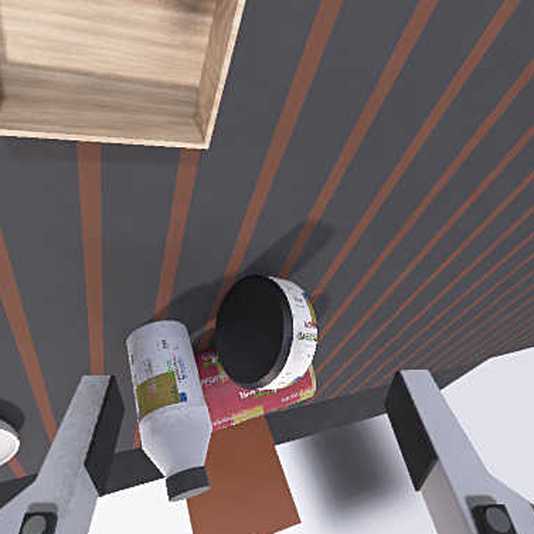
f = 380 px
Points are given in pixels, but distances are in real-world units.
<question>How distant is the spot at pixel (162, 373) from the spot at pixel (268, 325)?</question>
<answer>about 9 cm</answer>
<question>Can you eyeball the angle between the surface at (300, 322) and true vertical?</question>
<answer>about 24 degrees</answer>
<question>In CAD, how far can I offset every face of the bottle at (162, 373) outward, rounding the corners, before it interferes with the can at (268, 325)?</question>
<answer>about 2 cm</answer>
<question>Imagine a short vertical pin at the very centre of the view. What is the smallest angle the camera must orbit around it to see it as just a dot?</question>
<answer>about 57 degrees</answer>
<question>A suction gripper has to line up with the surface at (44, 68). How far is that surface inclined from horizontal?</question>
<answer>about 0 degrees</answer>
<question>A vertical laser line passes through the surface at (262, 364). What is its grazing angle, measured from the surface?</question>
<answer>about 0 degrees</answer>
